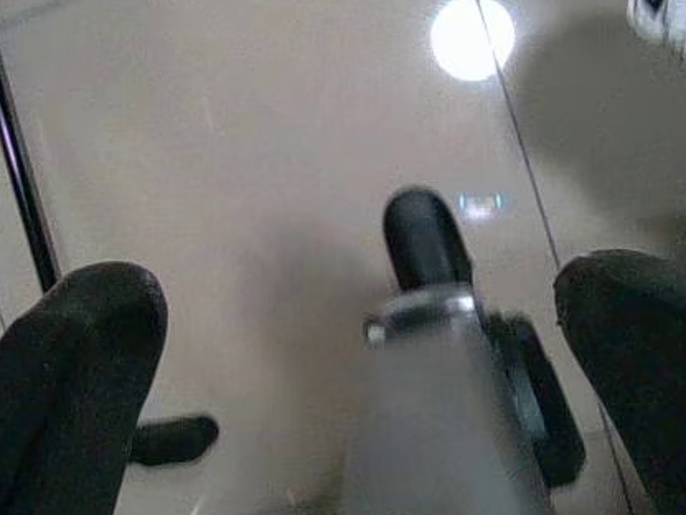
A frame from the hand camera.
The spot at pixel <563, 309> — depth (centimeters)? 10.7 cm.
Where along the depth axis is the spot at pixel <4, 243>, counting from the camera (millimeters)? 667 mm.
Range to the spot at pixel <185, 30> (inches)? 24.6 in.
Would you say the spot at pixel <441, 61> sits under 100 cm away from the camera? Yes.
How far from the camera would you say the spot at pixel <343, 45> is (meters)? 0.614 m.
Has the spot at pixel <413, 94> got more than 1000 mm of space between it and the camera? No.
